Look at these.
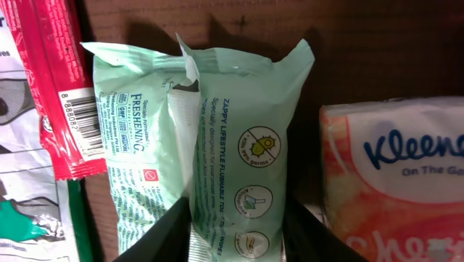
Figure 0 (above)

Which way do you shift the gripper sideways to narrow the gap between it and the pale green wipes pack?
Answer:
Left.
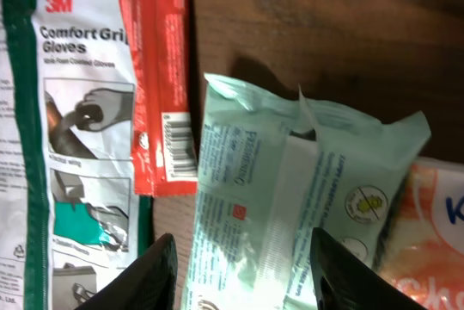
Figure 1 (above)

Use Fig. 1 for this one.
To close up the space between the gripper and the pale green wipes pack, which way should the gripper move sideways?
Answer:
Right.
